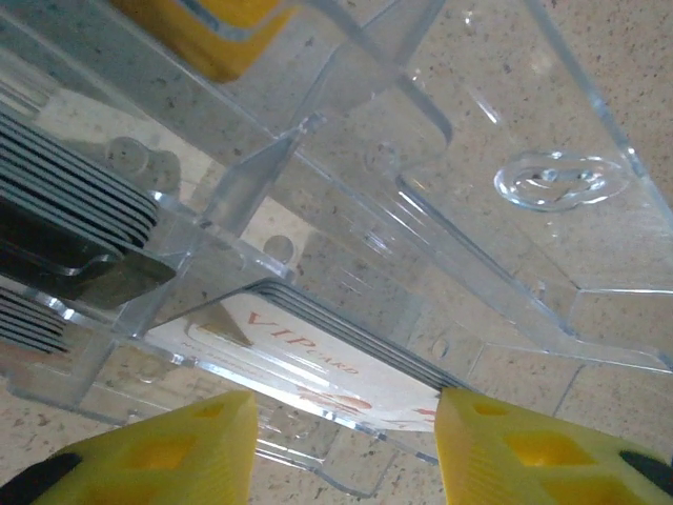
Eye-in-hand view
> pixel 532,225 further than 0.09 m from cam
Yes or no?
Yes
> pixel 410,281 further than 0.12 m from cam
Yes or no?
Yes
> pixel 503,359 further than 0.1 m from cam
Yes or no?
Yes
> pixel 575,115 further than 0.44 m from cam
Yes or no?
No
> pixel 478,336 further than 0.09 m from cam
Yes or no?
Yes
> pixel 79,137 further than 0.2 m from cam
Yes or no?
No
